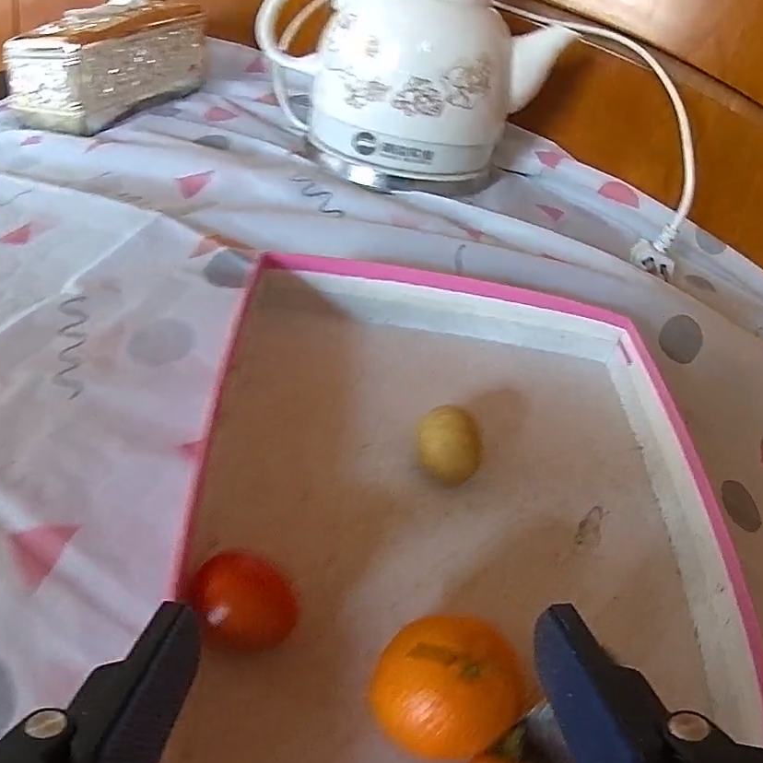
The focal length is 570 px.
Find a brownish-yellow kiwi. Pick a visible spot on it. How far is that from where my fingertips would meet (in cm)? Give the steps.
Where the fingertips would meet: at (364, 605), depth: about 13.1 cm
Brownish-yellow kiwi: at (449, 445), depth: about 19.6 cm
Forward = object depth - fingertip depth = 19.6 - 13.1 = 6.5 cm
Right of the fingertips: about 2.9 cm
Down from the fingertips: about -3.9 cm
Distance = sqrt(forward^2 + right^2 + down^2) = sqrt(6.5^2 + 2.9^2 + (-3.9)^2) = 8.1 cm
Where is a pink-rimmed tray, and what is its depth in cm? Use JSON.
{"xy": [684, 461], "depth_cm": 20.9}
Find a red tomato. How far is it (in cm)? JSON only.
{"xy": [246, 602], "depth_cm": 14.3}
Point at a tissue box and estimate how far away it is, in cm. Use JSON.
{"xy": [108, 63], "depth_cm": 35.4}
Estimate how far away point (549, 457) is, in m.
0.228
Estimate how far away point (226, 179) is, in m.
0.336
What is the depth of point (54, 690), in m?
0.137
